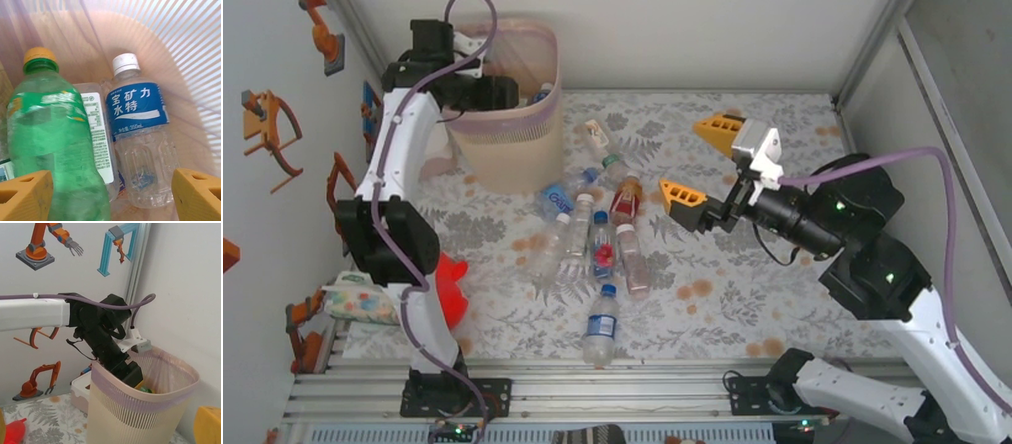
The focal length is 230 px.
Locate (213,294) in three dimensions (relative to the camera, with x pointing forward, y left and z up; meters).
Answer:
(0.740, -0.330, 0.124)

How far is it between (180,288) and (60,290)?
17.14 inches

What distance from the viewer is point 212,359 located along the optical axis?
75.5cm

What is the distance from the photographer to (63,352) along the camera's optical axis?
0.91 metres

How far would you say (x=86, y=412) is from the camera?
0.80 m

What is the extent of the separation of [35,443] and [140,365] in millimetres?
397

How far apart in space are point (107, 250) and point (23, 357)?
506mm

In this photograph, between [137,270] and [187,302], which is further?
[137,270]

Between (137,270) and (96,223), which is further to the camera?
(137,270)

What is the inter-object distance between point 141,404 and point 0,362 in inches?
21.21

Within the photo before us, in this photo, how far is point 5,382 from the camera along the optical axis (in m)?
0.81

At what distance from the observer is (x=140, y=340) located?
0.57 metres

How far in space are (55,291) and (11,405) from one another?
1.422ft

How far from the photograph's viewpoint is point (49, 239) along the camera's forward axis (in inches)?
27.95

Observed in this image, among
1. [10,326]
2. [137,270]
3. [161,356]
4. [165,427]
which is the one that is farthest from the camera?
[137,270]

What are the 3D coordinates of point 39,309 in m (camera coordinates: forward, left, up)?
(0.410, 0.131, 0.044)

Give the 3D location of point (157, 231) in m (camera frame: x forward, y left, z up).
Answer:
(0.911, -0.187, 0.408)

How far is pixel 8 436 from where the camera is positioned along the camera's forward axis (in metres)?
0.58

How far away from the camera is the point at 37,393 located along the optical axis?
2.995ft

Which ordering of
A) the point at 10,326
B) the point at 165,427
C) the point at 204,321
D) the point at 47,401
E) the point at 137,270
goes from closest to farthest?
the point at 10,326
the point at 165,427
the point at 204,321
the point at 47,401
the point at 137,270

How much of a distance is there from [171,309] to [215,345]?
21.6cm

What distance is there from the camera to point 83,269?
81.9cm

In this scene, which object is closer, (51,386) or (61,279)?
(61,279)
